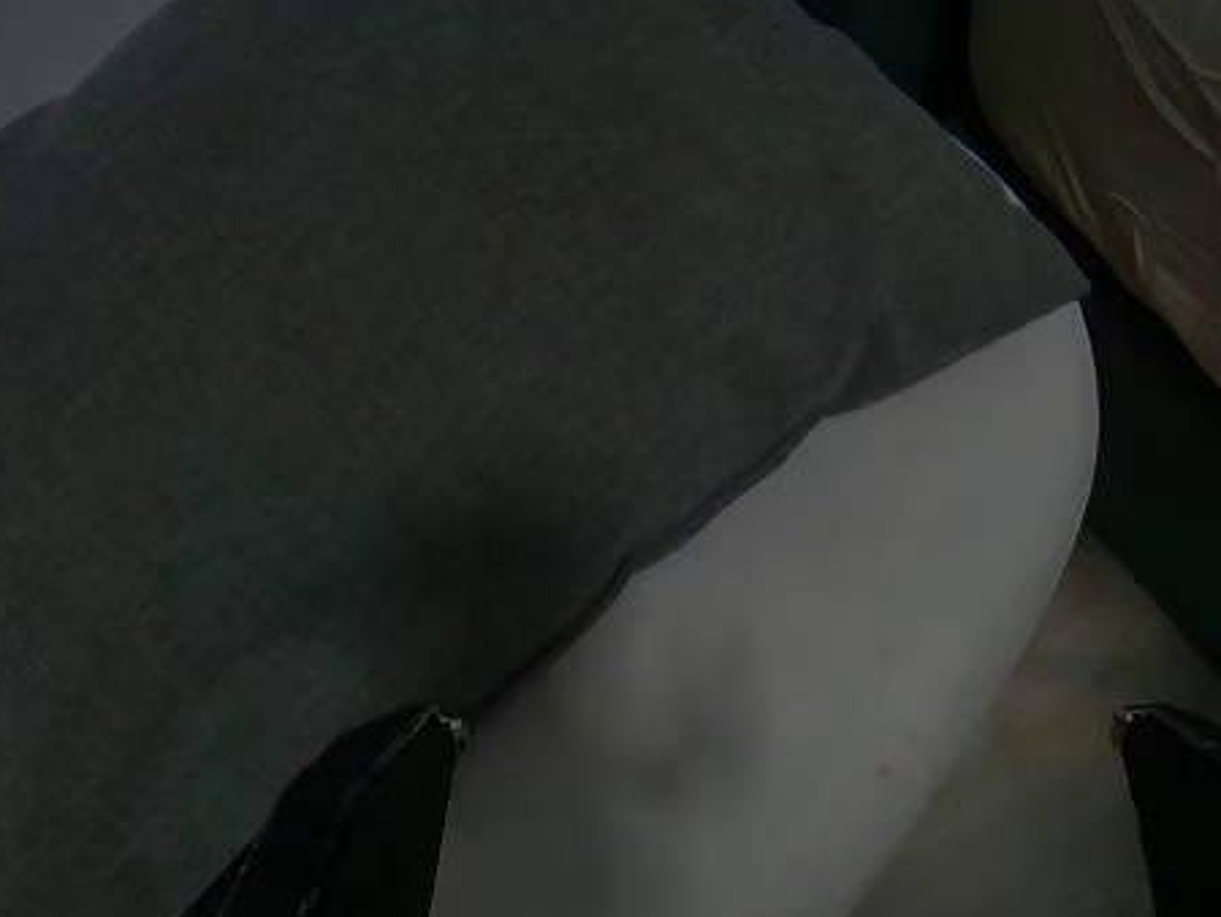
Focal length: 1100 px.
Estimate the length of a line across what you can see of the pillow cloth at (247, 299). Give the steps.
True span ≈ 21.7 cm
Opposite edges: (81, 88), (534, 661)
Span in the image = √((534 − 81)² + (661 − 88)²) = 730 px
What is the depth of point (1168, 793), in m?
0.10
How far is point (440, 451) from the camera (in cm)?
29.2
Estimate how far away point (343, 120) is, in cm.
29.9
